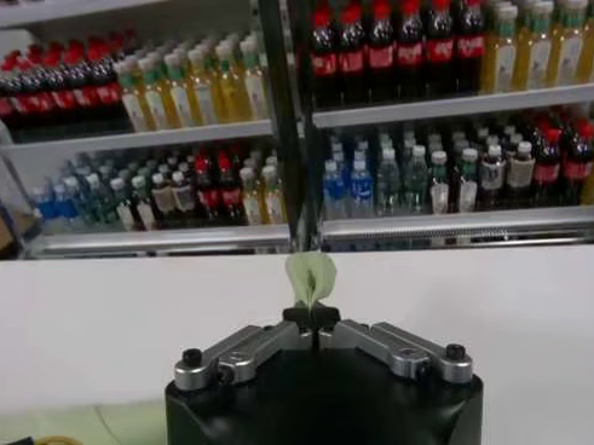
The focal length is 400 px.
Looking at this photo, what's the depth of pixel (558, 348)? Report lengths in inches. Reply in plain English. About 11.5in.
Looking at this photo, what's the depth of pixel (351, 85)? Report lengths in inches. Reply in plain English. Close to 41.3in.
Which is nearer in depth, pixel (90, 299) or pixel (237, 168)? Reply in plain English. Going with pixel (90, 299).
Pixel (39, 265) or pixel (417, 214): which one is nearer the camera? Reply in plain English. The closer one is pixel (39, 265).
